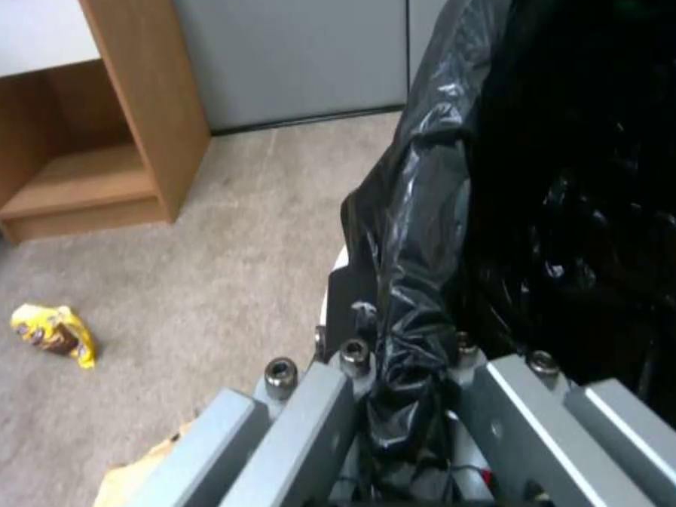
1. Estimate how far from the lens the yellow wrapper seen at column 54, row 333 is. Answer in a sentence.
The depth of the yellow wrapper seen at column 54, row 333 is 597 mm.
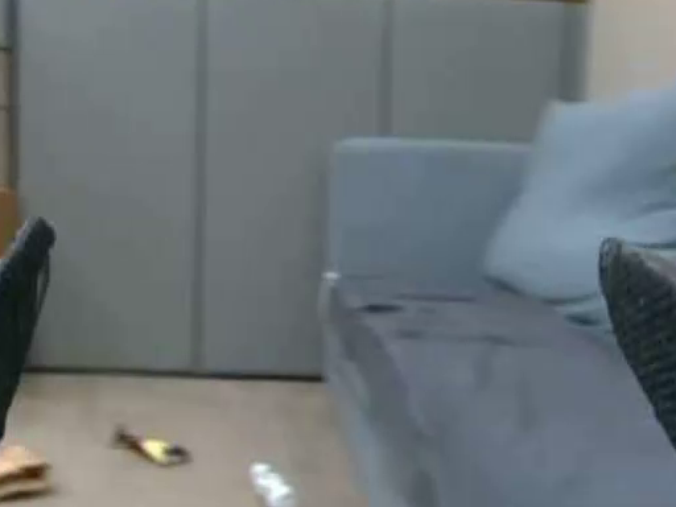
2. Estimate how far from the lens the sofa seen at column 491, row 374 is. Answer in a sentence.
The depth of the sofa seen at column 491, row 374 is 846 mm.
